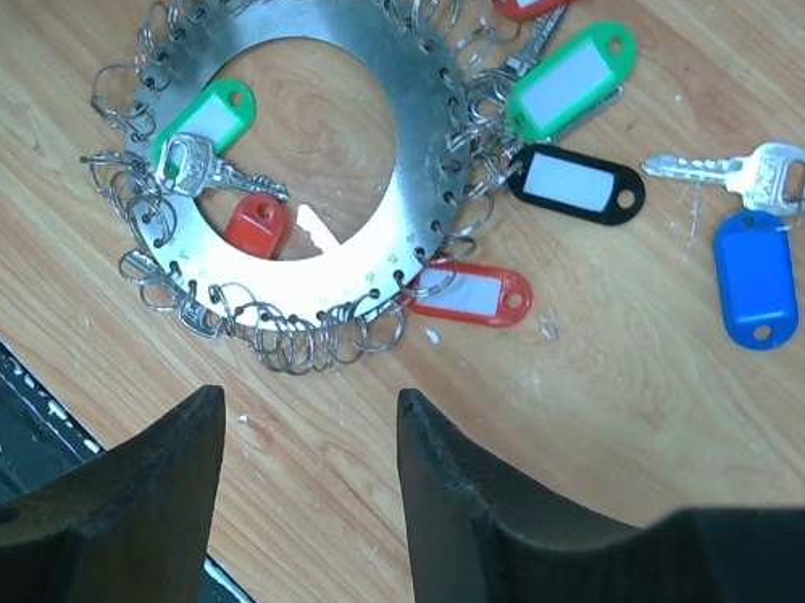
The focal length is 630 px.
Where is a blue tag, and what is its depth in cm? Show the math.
Location: (750, 244)
Edge pixels: (747, 211), (766, 348)
Size in the image = sqrt((766 - 747)**2 + (348 - 211)**2) = 138 px
True size ~ 4.8 cm
Distance = focal length * true size / size in the image = 630 * 4.8 / 138 = 21.9 cm
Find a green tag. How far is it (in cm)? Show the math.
Location: (592, 63)
Edge pixels: (510, 126), (631, 35)
Size in the image = sqrt((631 - 510)**2 + (126 - 35)**2) = 151 px
True size ~ 5.0 cm
Distance = focal length * true size / size in the image = 630 * 5.0 / 151 = 20.9 cm
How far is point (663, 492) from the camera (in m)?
0.230
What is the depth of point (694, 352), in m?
0.224
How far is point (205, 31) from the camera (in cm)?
24.9
